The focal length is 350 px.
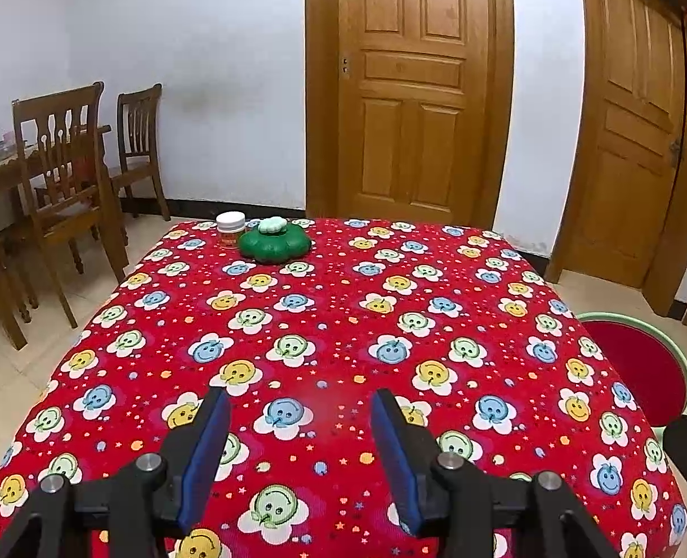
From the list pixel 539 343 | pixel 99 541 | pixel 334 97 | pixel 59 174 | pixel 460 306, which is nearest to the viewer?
pixel 99 541

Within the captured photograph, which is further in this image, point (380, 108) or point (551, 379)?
point (380, 108)

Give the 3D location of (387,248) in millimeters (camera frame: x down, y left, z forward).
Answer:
(-43, -62, 478)

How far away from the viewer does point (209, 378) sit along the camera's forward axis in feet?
0.831

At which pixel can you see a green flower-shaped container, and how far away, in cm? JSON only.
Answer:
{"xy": [275, 241], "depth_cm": 43.3}

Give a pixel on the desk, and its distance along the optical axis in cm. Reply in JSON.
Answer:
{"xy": [343, 328], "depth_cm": 31.8}

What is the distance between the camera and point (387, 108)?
1.677 m

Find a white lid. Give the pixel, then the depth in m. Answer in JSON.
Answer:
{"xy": [231, 218], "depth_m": 0.452}

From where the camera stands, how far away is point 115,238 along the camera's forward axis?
4.445 feet

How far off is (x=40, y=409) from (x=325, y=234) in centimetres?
42.7

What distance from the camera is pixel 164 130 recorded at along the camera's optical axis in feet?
5.988

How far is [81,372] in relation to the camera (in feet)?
0.782

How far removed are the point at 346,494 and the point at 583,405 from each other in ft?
0.726

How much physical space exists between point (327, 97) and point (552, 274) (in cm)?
148.5

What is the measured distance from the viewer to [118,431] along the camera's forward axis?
0.196 metres

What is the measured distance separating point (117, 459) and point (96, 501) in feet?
0.567

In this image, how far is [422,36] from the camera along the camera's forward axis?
4.677 ft

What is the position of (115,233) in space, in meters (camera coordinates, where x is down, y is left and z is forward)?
(-0.235, 1.048, 1.348)

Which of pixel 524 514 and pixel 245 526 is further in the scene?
pixel 245 526

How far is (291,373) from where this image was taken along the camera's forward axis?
267 mm
